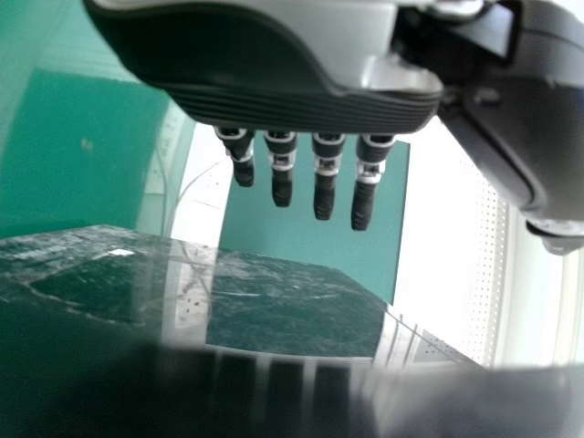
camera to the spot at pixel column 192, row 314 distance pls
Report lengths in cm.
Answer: roughly 15.3 centimetres
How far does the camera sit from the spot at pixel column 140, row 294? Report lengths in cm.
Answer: roughly 15.7 centimetres
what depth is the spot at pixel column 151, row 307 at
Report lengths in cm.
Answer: roughly 14.5 centimetres
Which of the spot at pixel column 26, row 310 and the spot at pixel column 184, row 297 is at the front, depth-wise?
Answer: the spot at pixel column 26, row 310
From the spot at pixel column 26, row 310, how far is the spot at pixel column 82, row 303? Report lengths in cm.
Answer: roughly 2.6 centimetres
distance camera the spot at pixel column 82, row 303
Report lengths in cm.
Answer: roughly 12.5 centimetres
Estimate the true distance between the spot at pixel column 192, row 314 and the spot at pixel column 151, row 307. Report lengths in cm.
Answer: roughly 1.9 centimetres
